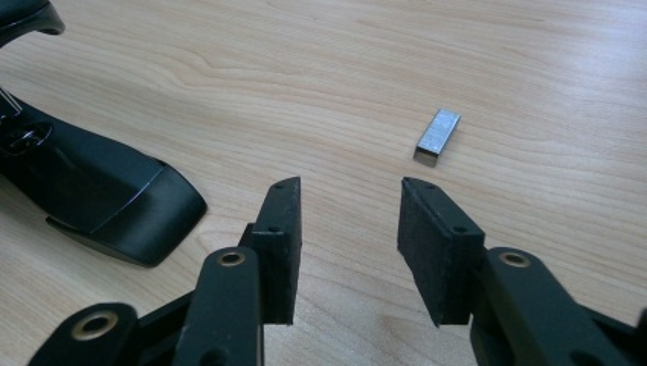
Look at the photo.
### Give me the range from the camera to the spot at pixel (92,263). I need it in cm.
15 cm.

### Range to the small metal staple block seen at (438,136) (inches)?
7 in.

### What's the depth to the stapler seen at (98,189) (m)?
0.15 m.

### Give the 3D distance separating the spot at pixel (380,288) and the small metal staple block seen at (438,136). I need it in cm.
9 cm.

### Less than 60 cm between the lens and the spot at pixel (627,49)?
Yes.

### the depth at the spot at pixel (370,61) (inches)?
9 in.

